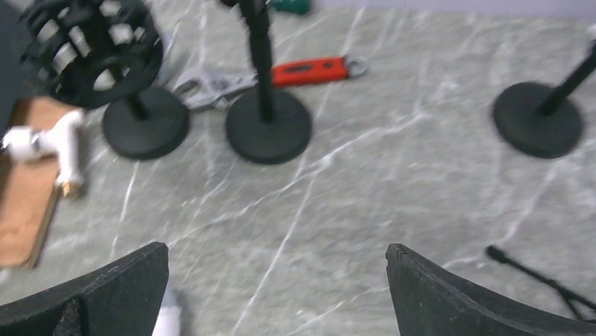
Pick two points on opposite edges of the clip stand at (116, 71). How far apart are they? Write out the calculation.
Actual size ≈ 9.0 cm
Opposite edges: (51, 96), (163, 54)
Apparent size = √((163 − 51)² + (96 − 54)²) = 120 px
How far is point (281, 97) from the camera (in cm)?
47.0
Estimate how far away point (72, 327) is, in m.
0.085
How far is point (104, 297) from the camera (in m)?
0.099
